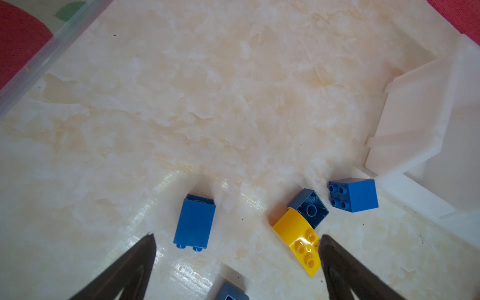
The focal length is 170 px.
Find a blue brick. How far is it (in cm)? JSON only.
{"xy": [194, 223], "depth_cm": 16.1}
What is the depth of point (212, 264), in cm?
18.9
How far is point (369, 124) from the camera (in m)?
0.251
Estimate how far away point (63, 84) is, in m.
0.180
